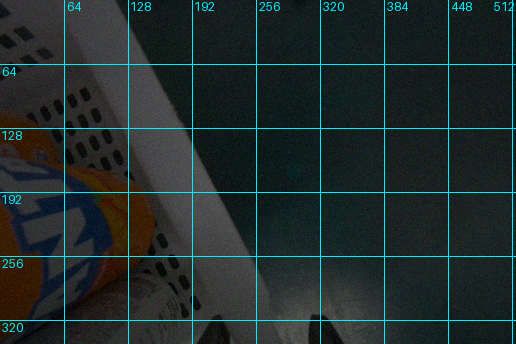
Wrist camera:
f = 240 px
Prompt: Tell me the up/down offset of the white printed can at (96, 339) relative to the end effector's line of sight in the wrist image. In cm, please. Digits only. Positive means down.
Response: 1.0

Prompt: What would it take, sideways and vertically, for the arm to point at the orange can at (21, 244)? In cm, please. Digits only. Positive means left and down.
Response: [8.2, -3.8]

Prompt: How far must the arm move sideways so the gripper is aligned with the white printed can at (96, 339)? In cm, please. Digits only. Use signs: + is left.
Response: 7.4

